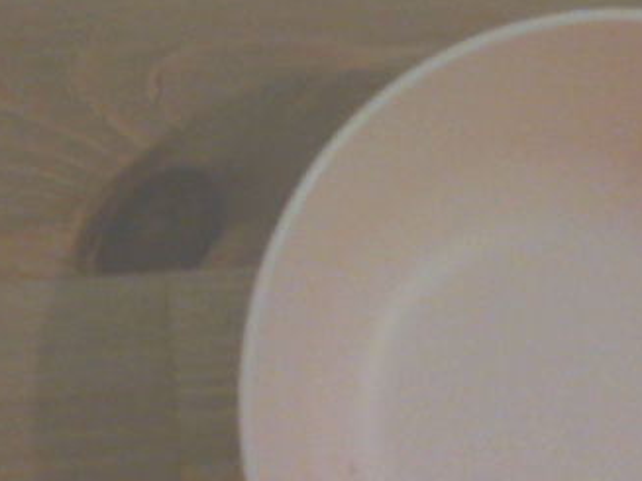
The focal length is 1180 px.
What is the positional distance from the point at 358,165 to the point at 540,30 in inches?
1.48

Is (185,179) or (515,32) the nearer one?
(515,32)

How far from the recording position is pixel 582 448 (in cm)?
23.2

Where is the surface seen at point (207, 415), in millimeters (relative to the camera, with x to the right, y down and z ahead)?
(-22, 33, 229)

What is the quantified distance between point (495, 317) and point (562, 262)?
0.017m

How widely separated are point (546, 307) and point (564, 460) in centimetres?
2.9

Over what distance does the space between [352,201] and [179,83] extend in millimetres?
54

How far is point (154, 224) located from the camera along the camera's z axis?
0.235m

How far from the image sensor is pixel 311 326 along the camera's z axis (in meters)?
0.212

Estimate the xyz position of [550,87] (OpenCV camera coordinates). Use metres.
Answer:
(0.041, -0.027, 0.214)

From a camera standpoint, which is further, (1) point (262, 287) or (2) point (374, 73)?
(2) point (374, 73)

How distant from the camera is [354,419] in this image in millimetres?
226

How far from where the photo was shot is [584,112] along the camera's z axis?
8.71 inches

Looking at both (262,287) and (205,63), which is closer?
(262,287)

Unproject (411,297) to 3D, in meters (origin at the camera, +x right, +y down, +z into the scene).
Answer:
(0.017, 0.011, 0.233)

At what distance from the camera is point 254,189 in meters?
0.238

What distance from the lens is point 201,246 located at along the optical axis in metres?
0.235

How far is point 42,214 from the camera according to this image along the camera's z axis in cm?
23.3

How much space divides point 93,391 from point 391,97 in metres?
0.083

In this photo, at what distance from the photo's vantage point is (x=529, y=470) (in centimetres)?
23.1

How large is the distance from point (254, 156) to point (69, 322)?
0.049 metres
